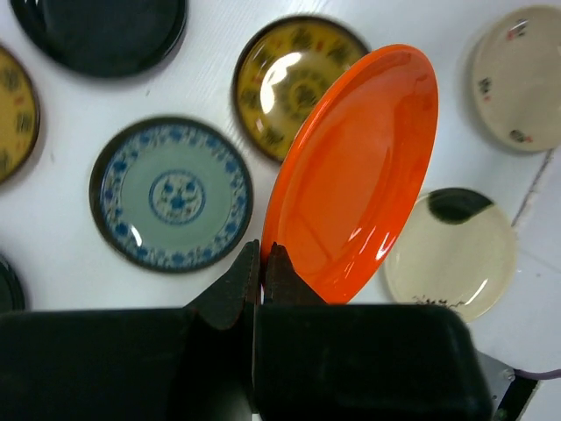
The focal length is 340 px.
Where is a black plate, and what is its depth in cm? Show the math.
Position in the image: (102, 39)
Edge pixels: (31, 38), (179, 38)
Size in the image = 179 - 31 = 148 px
Real size: about 12.5 cm
Depth = focal length * real size / size in the image = 340 * 12.5 / 148 = 28.7 cm
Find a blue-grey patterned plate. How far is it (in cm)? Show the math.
Position in the image: (172, 190)
Edge pixels: (90, 194), (252, 194)
Size in the image = 252 - 90 = 162 px
Real size: about 14.8 cm
Depth = focal length * real size / size in the image = 340 * 14.8 / 162 = 31.1 cm
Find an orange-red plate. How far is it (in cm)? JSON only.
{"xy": [351, 175], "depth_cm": 18.8}
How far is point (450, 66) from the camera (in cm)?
36.5
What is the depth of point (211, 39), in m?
0.330
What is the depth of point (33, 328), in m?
0.033
